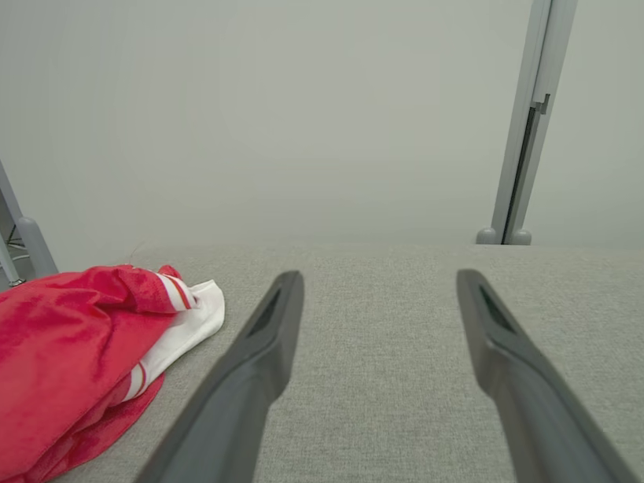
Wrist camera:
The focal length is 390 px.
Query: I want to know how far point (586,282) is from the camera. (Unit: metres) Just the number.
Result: 0.349
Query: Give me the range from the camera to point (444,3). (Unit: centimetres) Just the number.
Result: 59.5
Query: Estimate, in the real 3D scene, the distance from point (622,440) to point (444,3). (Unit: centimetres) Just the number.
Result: 63.7
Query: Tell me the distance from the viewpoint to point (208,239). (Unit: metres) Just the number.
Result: 0.870
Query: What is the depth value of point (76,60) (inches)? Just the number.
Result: 28.7
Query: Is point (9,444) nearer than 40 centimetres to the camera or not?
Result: Yes.
